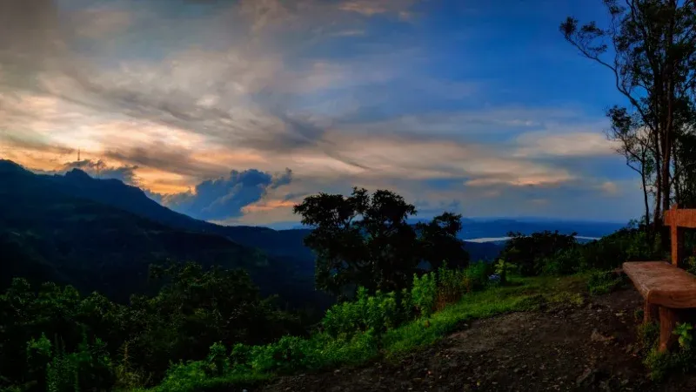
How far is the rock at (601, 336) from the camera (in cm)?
682.8
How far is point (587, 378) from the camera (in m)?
5.631
